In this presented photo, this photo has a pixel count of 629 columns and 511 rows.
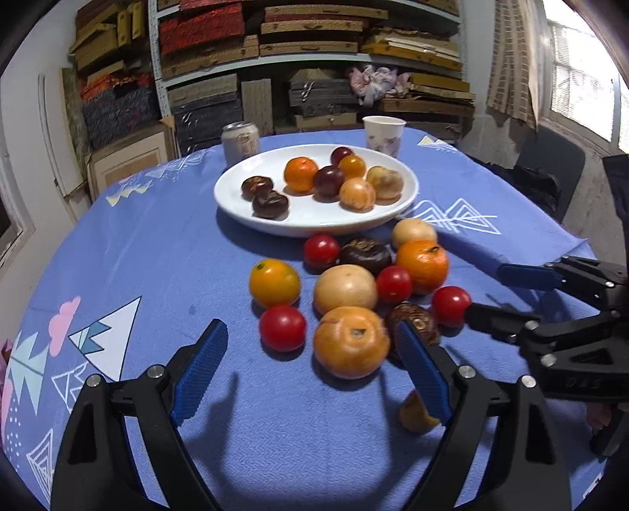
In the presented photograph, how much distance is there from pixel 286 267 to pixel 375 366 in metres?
0.088

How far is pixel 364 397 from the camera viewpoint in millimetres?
126

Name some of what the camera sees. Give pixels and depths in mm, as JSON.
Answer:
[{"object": "small yellow fruit", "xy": [414, 414], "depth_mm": 98}, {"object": "orange-brown fruit", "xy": [351, 342], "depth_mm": 122}, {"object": "yellow tomato", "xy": [273, 282], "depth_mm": 159}, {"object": "paper cup", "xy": [383, 133], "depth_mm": 337}, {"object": "drink can", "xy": [240, 142], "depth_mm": 346}, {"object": "white plate", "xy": [236, 196], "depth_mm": 292}]

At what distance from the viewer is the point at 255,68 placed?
100.9cm

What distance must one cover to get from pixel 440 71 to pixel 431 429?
1734mm

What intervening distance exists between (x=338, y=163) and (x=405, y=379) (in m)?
0.295

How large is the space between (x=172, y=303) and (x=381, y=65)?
153.8 cm

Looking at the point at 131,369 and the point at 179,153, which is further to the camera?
the point at 179,153

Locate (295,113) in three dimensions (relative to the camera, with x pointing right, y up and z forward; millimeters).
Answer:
(-85, 820, 1193)

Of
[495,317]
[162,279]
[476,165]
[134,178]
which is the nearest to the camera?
[495,317]

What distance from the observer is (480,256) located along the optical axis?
7.45 inches

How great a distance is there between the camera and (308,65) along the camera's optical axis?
1.043 m

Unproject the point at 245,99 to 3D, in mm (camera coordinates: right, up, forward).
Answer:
(-353, 859, 1068)

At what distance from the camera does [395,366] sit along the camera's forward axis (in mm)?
140

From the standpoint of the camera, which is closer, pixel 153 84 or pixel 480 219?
pixel 480 219

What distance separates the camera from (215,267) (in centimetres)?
21.8

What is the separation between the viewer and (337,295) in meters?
0.155

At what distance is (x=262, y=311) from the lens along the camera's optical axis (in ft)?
0.589
